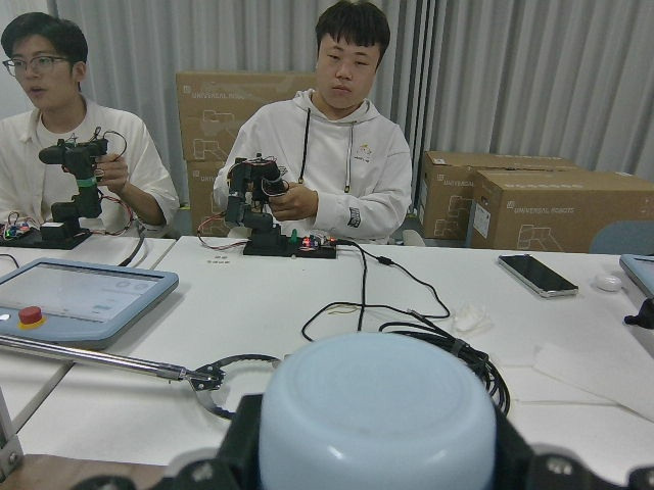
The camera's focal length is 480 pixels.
How much distance lies between the point at [62, 205] and the point at [624, 168], point to point?
(A) 11.2 ft
(B) 104.1 ft
(C) 49.5 ft
(D) 23.6 ft
-> A
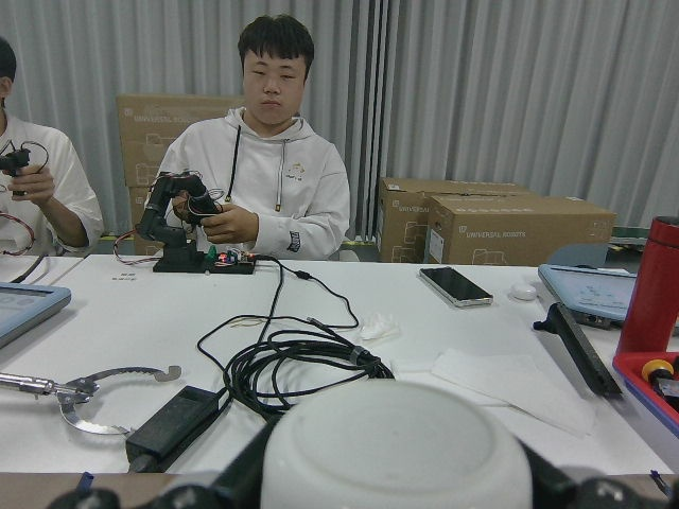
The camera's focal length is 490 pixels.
How much distance lies between the point at [584, 468] and the point at [299, 262], point to point?
(A) 3.1 ft
(B) 2.2 ft
-> A
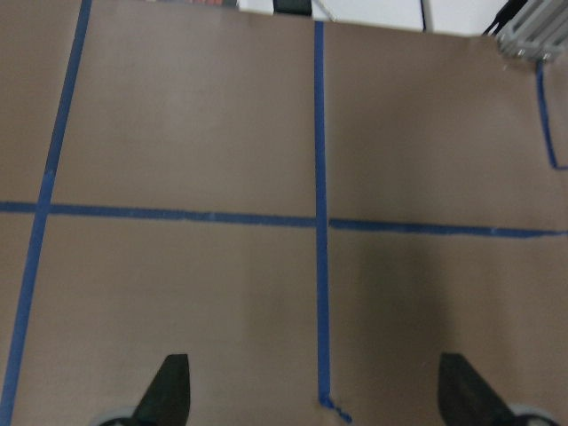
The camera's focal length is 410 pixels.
How much distance lies between the point at [548, 187] and the point at [201, 144], point to point?
(A) 1.1 ft
(B) 2.3 ft
-> A
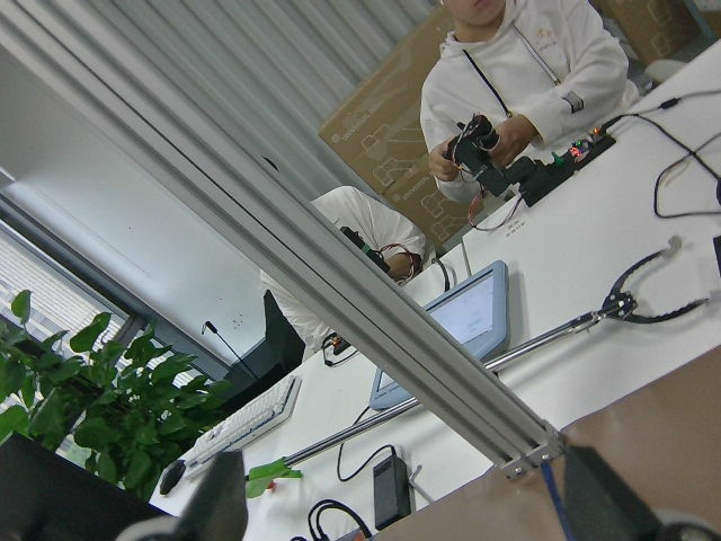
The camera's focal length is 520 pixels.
How much distance lies between the point at [578, 32] and the point at [562, 184], point to point?
(A) 0.5 ft
(B) 0.9 ft
(C) 1.8 ft
(D) 0.2 ft
-> C
